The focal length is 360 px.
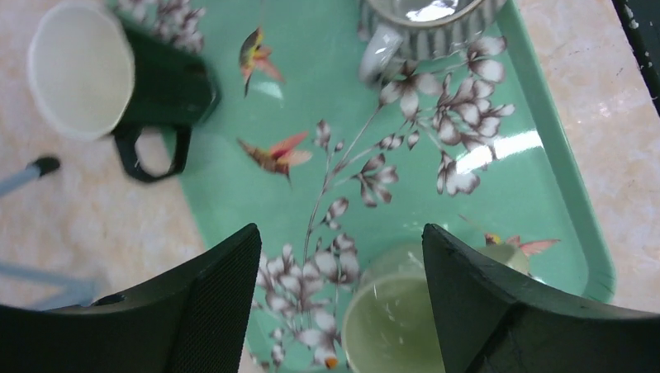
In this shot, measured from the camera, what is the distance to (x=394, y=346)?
0.808 feet

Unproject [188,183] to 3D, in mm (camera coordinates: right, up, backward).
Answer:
(-132, 3, -338)

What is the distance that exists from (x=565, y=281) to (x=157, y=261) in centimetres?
37.7

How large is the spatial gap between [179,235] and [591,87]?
1.242 feet

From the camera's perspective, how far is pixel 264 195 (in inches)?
12.83

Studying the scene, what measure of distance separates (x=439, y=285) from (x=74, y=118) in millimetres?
246

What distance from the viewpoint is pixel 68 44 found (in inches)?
9.26

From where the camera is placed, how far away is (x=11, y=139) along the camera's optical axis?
16.14 inches

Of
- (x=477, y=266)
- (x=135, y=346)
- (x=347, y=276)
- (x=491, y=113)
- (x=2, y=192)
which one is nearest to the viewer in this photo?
(x=135, y=346)

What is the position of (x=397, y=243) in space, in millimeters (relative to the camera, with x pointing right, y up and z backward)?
(57, -48, -298)

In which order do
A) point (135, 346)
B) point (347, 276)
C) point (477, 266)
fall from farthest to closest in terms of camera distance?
point (347, 276) → point (477, 266) → point (135, 346)

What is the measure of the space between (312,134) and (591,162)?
21.6 centimetres

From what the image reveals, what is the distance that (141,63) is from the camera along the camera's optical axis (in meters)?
0.223

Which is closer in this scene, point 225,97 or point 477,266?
point 477,266

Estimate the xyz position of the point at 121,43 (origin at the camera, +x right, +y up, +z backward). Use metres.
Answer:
(-0.124, 0.086, -0.215)

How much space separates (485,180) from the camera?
273 millimetres

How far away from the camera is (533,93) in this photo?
254 millimetres

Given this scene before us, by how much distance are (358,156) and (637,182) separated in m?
0.205

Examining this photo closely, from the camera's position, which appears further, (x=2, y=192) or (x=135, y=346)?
(x=2, y=192)

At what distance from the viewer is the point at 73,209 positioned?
1.304ft

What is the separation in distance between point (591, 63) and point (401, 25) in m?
0.152

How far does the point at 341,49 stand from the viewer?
290 millimetres

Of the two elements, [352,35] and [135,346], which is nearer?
[135,346]
